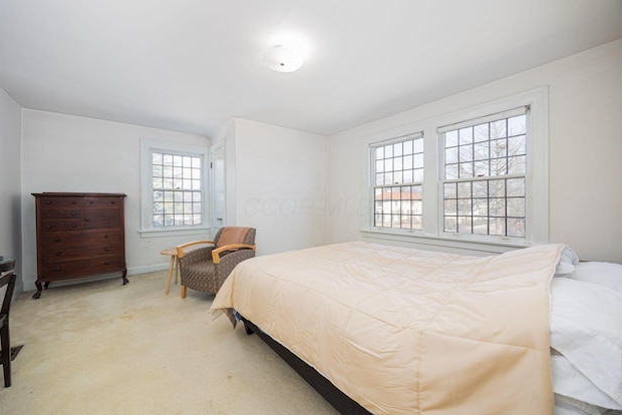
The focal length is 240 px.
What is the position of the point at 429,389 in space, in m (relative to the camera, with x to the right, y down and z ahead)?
(0.43, 0.66, 0.87)

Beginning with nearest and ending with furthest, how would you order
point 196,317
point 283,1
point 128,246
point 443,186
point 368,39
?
point 283,1
point 368,39
point 196,317
point 443,186
point 128,246

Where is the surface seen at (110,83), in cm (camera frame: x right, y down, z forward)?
(-224, -139, 258)

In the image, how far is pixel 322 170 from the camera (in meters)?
4.73

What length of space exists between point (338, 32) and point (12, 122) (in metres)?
4.30

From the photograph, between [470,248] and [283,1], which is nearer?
[283,1]

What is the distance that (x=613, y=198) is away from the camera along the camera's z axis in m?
2.07

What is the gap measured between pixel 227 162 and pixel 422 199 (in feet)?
10.2

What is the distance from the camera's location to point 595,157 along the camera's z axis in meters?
2.13

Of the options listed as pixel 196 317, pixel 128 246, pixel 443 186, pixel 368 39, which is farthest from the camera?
pixel 128 246

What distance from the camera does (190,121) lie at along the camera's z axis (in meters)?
3.86

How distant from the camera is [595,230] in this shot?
215cm

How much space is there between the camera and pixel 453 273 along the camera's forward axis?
171 centimetres

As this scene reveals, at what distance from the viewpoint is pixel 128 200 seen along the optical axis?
401cm

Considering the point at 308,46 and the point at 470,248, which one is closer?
the point at 308,46

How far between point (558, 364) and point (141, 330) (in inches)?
117

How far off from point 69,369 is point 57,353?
0.34 m

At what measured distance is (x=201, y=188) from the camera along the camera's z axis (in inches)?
188

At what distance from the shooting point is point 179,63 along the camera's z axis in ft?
7.29

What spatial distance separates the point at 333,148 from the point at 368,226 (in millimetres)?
1701

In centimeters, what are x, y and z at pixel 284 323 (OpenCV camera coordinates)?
(-17, 73, 148)

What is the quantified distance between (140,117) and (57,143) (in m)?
1.24

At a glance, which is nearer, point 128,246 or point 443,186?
point 443,186
